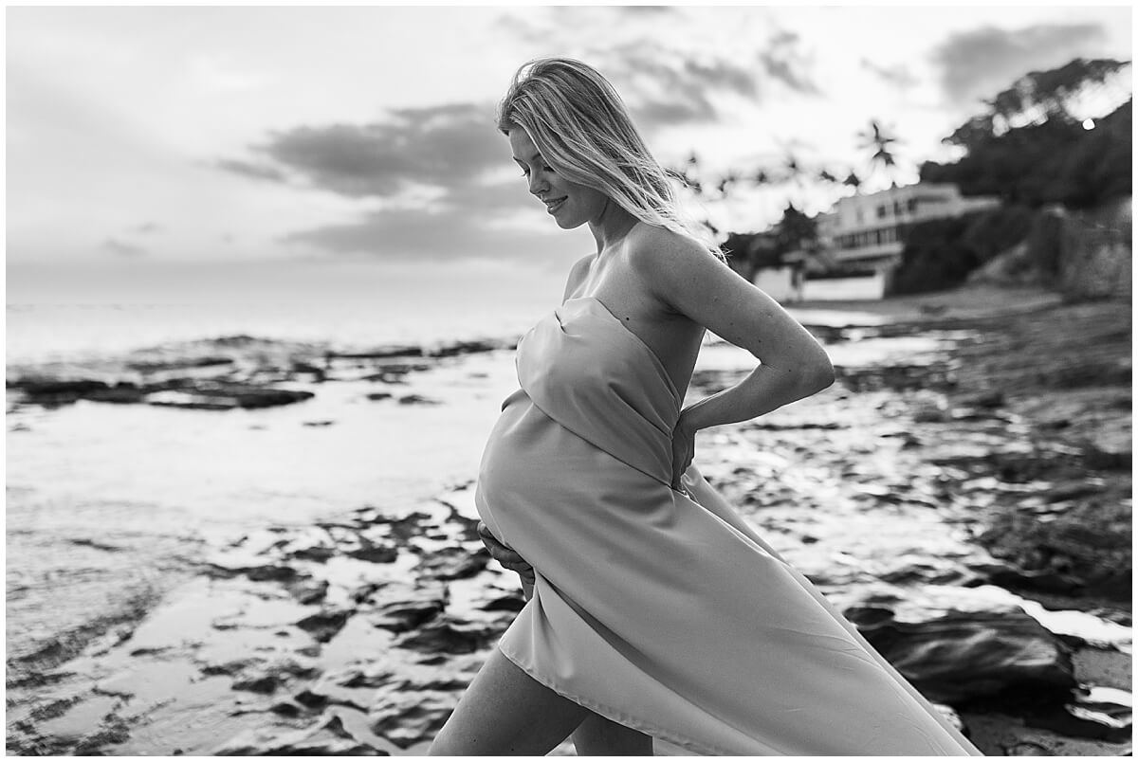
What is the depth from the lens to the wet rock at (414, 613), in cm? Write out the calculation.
Opposite edges: (372, 622), (445, 606)
True span across the line of sight ≈ 37.7 cm
Span in pixels = sqrt((445 - 372)^2 + (622 - 606)^2) = 75 px
Focal length ≈ 890 px
Depth = focal length * true span / span in pixels = 890 * 37.7 / 75 = 447.4 cm
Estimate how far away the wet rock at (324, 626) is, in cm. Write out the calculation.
Opposite edges: (295, 623), (347, 621)
True span across the line of sight ≈ 25.7 cm
Span in pixels = sqrt((347 - 295)^2 + (623 - 621)^2) = 52 px
Depth = focal length * true span / span in pixels = 890 * 25.7 / 52 = 439.9 cm
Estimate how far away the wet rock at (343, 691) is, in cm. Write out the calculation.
Opposite edges: (311, 681), (385, 695)
True span across the line of sight ≈ 31.0 cm
Span in pixels = sqrt((385 - 311)^2 + (695 - 681)^2) = 75 px
Depth = focal length * true span / span in pixels = 890 * 31.0 / 75 = 367.9 cm
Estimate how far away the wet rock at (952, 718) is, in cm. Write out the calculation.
Opposite edges: (934, 703), (967, 736)
True span across the line of sight ≈ 16.4 cm
Span in pixels = sqrt((967 - 934)^2 + (736 - 703)^2) = 47 px
Depth = focal length * true span / span in pixels = 890 * 16.4 / 47 = 310.6 cm
